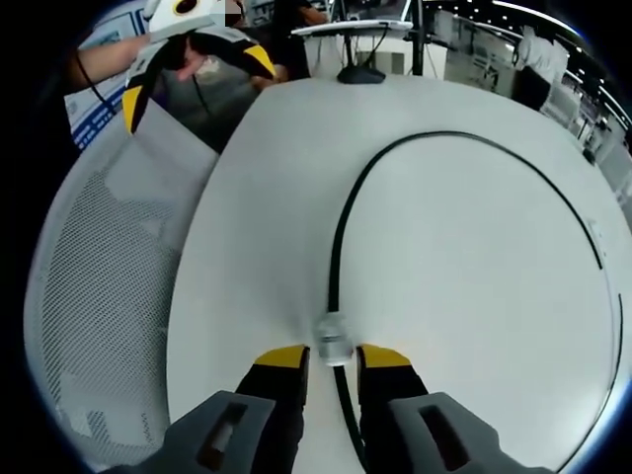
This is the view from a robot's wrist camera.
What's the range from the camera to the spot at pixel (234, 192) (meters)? 0.208
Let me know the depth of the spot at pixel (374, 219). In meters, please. 0.168
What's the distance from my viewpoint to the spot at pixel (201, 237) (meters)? 0.185
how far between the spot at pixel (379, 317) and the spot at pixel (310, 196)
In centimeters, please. 12.1
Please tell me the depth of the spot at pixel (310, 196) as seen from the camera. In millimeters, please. 189
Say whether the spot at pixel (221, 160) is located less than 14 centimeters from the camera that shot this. No
